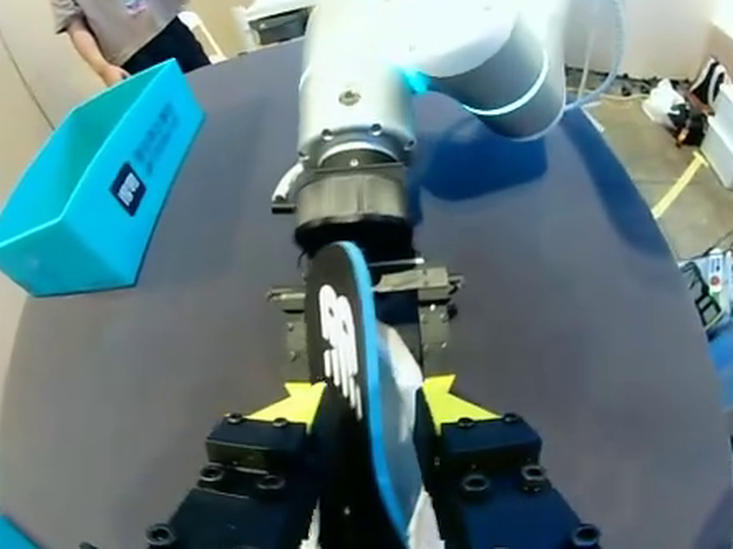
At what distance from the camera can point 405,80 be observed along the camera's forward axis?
0.843ft

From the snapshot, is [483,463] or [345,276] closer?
[483,463]

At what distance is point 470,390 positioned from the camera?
0.26 meters

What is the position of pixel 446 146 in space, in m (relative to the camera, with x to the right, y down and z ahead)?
(0.101, -0.160, 0.412)

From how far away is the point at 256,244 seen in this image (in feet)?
1.24

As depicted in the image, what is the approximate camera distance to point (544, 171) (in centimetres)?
36.9

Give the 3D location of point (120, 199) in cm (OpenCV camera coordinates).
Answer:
(-31.0, -8.8, 35.4)

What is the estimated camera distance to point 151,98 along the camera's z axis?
402 mm

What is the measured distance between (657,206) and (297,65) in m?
1.58

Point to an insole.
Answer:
(342, 412)

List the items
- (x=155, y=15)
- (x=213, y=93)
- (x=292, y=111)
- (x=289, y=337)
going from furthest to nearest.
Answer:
(x=155, y=15) > (x=213, y=93) > (x=292, y=111) > (x=289, y=337)

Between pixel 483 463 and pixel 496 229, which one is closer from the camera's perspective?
pixel 483 463

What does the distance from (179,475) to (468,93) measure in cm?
42.0

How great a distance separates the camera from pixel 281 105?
532mm

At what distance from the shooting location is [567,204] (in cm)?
33.8

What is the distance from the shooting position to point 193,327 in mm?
334

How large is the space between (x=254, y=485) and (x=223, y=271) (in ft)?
1.07

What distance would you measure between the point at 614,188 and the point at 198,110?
2.205 feet
